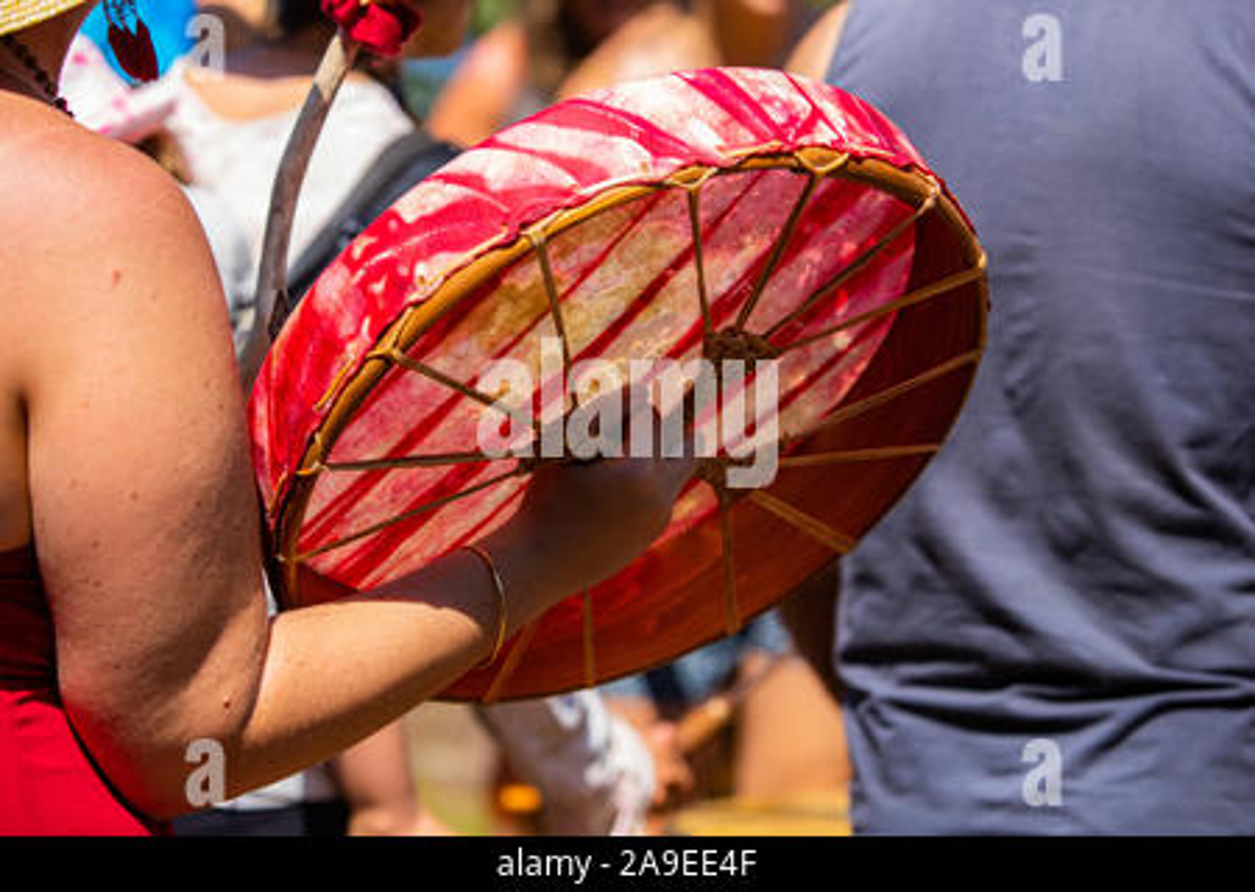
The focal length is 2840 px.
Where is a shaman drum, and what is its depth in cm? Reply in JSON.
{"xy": [626, 288], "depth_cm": 150.1}
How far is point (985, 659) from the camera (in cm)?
186.4
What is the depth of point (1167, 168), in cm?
177.1
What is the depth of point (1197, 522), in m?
1.798
